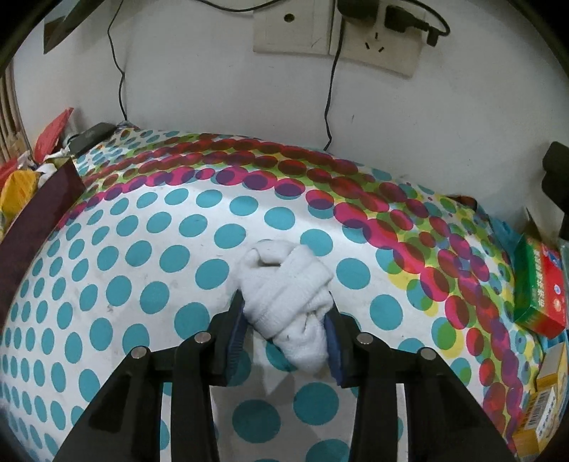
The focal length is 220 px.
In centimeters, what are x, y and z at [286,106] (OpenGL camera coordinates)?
(0.3, 15.4, -21.6)

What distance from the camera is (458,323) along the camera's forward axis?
0.369ft

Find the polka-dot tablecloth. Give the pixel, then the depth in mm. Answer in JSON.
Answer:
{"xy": [142, 269], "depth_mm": 134}

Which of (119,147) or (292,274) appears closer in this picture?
(292,274)

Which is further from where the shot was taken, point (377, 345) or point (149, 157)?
point (149, 157)

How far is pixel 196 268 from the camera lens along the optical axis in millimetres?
138

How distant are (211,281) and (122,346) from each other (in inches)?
3.01

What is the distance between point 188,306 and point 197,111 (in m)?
0.270

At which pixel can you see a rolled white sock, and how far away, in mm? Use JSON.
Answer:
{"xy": [284, 288], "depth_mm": 97}

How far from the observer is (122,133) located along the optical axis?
29.1 cm

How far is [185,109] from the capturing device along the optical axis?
25.7cm

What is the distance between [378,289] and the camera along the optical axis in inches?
5.19

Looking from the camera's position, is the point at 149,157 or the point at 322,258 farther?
the point at 149,157

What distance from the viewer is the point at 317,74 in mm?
175

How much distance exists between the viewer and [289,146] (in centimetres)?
24.4

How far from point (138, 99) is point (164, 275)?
350 mm

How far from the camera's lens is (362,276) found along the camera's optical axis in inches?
5.45

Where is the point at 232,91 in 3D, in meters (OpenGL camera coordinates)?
(-0.063, 0.185, -0.219)

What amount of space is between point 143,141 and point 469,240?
17.90 inches
